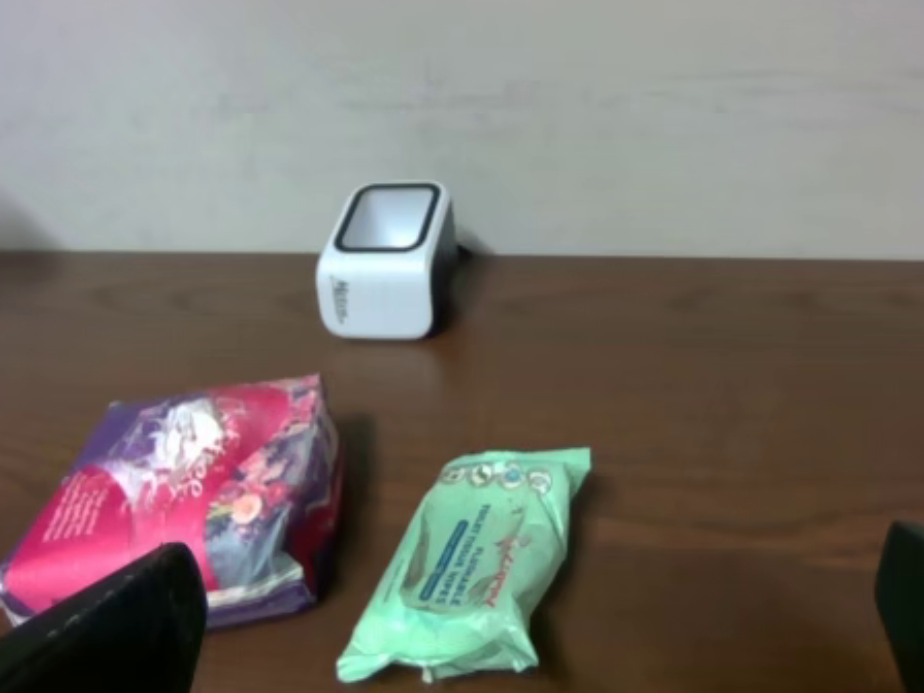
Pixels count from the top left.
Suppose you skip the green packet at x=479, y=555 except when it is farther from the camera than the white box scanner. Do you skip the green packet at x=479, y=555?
yes
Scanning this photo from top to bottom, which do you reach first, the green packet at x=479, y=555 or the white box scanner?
the white box scanner
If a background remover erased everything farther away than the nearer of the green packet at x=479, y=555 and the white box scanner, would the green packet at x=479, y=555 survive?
yes
